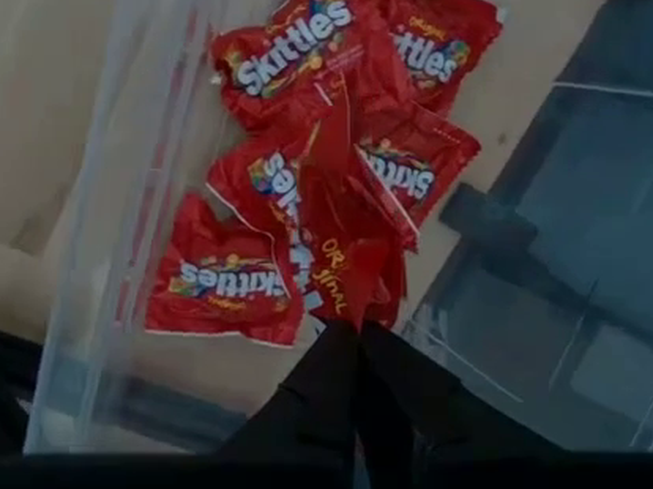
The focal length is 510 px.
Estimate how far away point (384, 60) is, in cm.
22.3
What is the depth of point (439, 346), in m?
0.308
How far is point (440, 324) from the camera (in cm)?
30.9
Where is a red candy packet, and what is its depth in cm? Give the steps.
Position in the image: (322, 38)
Edge pixels: (218, 69), (387, 27)
Size in the image = sqrt((387 - 218)^2 + (69 - 27)^2) = 174 px
Real size: about 7.6 cm
Distance from the camera = focal length * real size / size in the image = 510 * 7.6 / 174 = 22.3 cm
